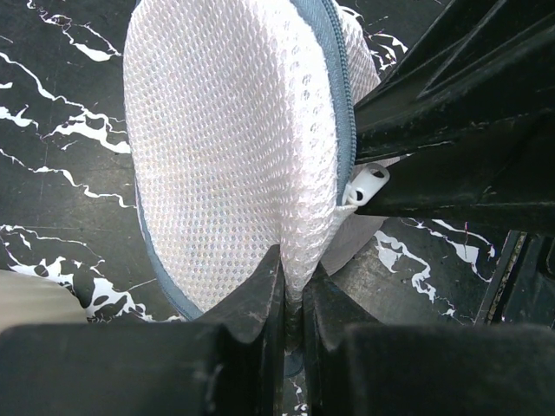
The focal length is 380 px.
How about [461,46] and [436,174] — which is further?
[436,174]

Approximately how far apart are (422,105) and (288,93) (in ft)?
0.111

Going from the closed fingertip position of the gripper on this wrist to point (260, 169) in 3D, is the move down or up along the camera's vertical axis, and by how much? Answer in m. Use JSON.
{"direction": "up", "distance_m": 0.033}

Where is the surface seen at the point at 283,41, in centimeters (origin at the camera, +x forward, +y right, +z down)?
(9.6, 0.2, -4.3)

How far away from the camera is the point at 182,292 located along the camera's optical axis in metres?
0.178

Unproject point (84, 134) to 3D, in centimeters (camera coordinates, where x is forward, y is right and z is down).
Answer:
(26.9, -13.4, -5.1)

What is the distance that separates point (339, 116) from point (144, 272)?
0.659 feet

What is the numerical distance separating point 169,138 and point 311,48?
0.322ft

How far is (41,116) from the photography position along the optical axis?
0.270m

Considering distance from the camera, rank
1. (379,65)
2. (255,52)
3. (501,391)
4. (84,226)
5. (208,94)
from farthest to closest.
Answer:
(379,65), (84,226), (208,94), (255,52), (501,391)

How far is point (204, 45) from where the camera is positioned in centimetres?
13.5

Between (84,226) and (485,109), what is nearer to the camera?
(485,109)

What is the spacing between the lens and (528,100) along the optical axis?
2.82 inches

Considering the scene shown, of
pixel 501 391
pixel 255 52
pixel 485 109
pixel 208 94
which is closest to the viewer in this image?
pixel 501 391

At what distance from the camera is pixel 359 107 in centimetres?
11.5

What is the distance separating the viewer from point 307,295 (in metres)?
0.099

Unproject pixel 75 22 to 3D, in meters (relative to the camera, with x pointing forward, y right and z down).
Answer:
(0.284, -0.149, -0.137)

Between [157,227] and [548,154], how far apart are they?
162 mm

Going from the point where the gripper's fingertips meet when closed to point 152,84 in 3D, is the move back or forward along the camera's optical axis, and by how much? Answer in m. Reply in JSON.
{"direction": "forward", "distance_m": 0.024}

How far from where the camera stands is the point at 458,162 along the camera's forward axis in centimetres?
11.1

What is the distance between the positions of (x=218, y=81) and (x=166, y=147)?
0.055m

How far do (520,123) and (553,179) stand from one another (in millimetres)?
26

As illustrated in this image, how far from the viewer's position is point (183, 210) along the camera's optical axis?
0.571 ft

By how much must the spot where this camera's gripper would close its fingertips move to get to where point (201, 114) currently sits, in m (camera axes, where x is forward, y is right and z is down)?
(0.001, -0.037, -0.057)

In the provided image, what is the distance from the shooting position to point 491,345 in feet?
0.102

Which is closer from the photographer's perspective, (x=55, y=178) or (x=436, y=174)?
(x=436, y=174)

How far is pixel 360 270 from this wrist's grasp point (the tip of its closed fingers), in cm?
12.8
